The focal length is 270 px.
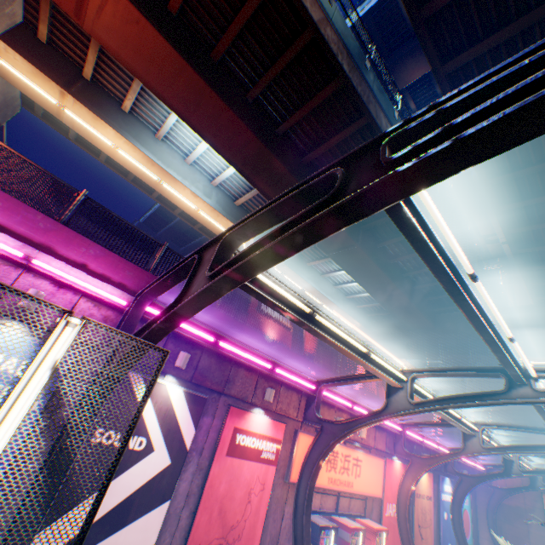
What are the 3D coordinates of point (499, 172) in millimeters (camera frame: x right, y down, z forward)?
(9382, -4137, 11266)

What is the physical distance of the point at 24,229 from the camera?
614 cm

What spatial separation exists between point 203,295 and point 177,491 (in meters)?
6.57

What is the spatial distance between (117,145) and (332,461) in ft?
56.8

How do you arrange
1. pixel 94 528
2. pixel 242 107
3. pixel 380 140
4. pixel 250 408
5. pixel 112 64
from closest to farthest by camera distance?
1. pixel 380 140
2. pixel 94 528
3. pixel 250 408
4. pixel 242 107
5. pixel 112 64

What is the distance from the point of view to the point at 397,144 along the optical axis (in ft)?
8.55

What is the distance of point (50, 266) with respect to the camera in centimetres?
607

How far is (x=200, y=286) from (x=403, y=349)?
76.2 ft

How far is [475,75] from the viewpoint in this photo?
344 inches

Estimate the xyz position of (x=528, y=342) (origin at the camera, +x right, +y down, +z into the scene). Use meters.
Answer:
(16.55, 4.54, 17.62)

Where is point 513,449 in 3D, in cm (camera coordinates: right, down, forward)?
(956, 702, 1083)

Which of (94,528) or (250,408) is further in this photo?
(250,408)

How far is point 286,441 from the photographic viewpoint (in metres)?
10.0

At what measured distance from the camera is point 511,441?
72.2ft

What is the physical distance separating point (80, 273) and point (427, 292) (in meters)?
20.7

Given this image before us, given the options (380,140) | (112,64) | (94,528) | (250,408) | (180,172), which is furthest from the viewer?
(180,172)

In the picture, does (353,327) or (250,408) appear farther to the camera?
(353,327)

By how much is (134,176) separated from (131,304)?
1386 centimetres

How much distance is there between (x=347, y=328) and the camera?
83.7 feet

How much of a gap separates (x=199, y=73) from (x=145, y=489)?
1257cm

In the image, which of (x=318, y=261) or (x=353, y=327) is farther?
(x=353, y=327)

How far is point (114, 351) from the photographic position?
557cm

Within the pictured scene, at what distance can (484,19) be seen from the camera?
771 cm
